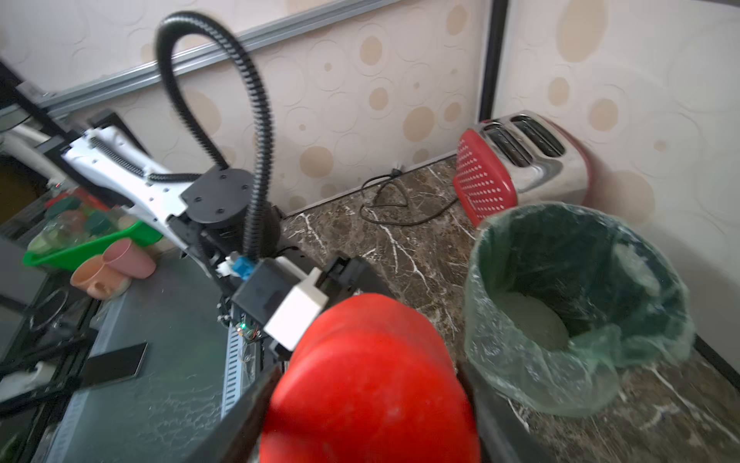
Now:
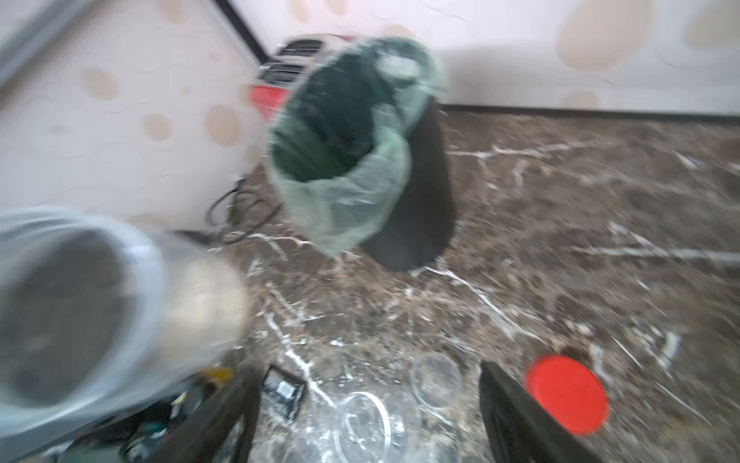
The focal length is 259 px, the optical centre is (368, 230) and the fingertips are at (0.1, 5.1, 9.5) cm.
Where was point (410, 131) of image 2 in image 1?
[621, 367]
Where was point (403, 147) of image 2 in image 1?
[612, 377]
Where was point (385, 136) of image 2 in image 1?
[597, 349]
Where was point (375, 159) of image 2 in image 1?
[577, 365]
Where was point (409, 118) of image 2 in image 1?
[630, 361]
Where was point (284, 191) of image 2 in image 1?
[477, 298]
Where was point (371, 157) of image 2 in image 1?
[573, 358]
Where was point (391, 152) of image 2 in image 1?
[595, 371]
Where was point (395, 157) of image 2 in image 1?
[597, 382]
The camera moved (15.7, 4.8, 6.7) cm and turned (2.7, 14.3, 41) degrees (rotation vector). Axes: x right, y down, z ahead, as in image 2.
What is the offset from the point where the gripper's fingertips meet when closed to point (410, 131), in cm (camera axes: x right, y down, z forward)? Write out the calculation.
Match in image 1: (621, 367)
Lens distortion: small
Without the rotation = (621, 367) rotated by (-2.7, -14.3, -41) degrees = (546, 209)
Disparity in x = 546 - 410 = 136 px
Pixels from centre = 546 - 368 = 178 px
Depth = (focal length · move right - pixels from centre · move ahead) / disparity = (259 · 15.7 - 178 · 6.7) / 136 = (4066.3 - 1192.6) / 136 = 2873.7 / 136 = 21.1 cm
Right of the camera ≈ 3.4 cm
Down from the camera ≈ -7.5 cm
From the fingertips = (right, down, depth) - fingertips = (3.4, -7.5, 21.1) - (0.1, 5.1, 9.5) = (3.3, -12.6, 11.6) cm
Would the fingertips close on that exact spot? no
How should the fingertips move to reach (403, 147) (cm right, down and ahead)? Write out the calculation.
Match in image 1: (612, 377)
Lens distortion: small
Without the rotation = (612, 377) rotated by (-2.7, -14.3, -41) degrees = (547, 219)
Disparity in x = 547 - 403 = 144 px
Pixels from centre = 547 - 368 = 179 px
Depth = (focal length · move right - pixels from centre · move ahead) / disparity = (259 · 15.7 - 179 · 6.7) / 144 = (4066.3 - 1199.3) / 144 = 2867 / 144 = 19.9 cm
Right of the camera ≈ 2.7 cm
Down from the camera ≈ -5.9 cm
From the fingertips = (right, down, depth) - fingertips = (2.7, -5.9, 19.9) - (0.1, 5.1, 9.5) = (2.6, -11.0, 10.4) cm
Would the fingertips close on that exact spot? no
